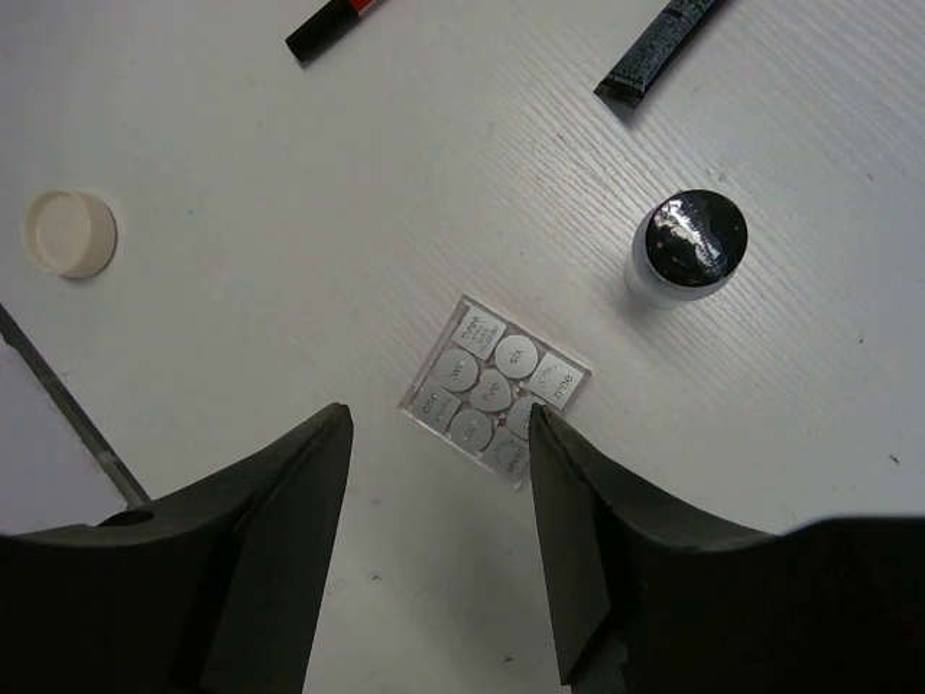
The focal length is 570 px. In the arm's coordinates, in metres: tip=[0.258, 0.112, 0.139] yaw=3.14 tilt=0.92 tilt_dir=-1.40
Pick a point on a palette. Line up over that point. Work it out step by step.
Palette: pixel (480, 383)
Spot straight below the gripper: (506, 393)
Offset right in the image ≈ -0.012 m
Offset up in the image ≈ 0.005 m
Image right, in the arm's axes = (cos(yaw), sin(yaw)) = (cos(3.14), sin(3.14)) = (-1.000, 0.002)
Image up, in the arm's axes = (-sin(yaw), cos(yaw)) = (-0.002, -1.000)
Move = offset right × image right + offset up × image up = -0.012 × (-1.000, 0.002) + 0.005 × (-0.002, -1.000) = (0.012, -0.005) m
Goal = tip + move = (0.258, 0.112) + (0.012, -0.005) = (0.270, 0.107) m
Distance to move = √(0.012² + (-0.005)²) = 0.013 m
Lined up to begin with (within 0.02 m)? 0.013 < 0.02, so yes
